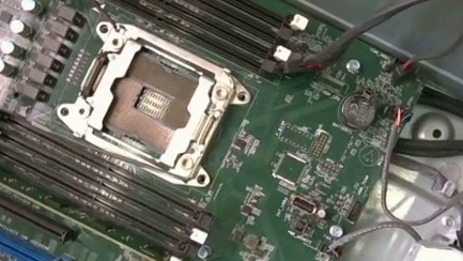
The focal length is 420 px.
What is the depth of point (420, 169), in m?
0.274
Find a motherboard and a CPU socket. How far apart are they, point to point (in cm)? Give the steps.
Motherboard: at (128, 182), depth: about 25.5 cm
CPU socket: at (152, 104), depth: about 25.6 cm
Gap in the image plane: about 5.0 cm
Depth gap = 25.6 - 25.5 = 0.1 cm
Total distance = sqrt(gap in the image plane^2 + depth gap^2) = sqrt(5.0^2 + 0.1^2) = 5.0 cm
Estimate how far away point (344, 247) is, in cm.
27.3
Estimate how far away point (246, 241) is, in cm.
26.0
